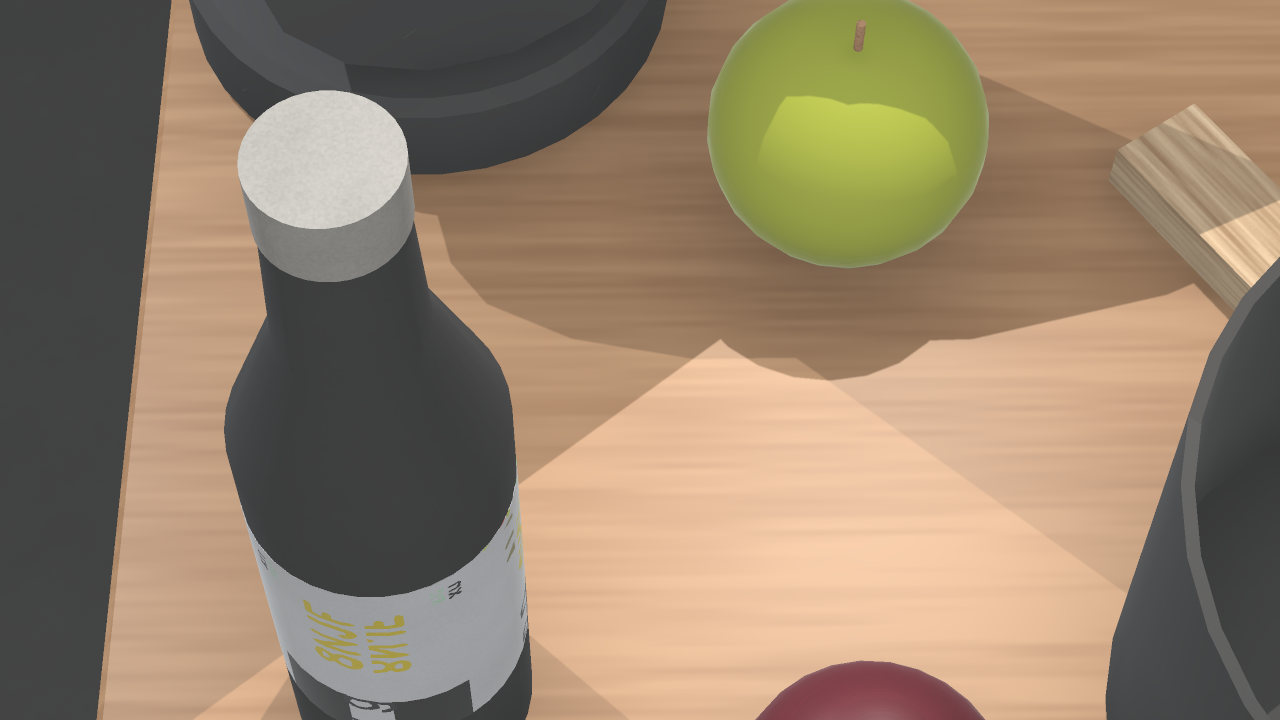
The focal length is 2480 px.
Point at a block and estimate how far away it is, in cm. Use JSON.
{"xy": [1203, 200], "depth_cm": 69.6}
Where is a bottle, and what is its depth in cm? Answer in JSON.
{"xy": [372, 438], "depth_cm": 48.4}
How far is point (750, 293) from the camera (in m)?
0.697
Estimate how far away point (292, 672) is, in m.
0.588
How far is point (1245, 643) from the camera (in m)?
0.639
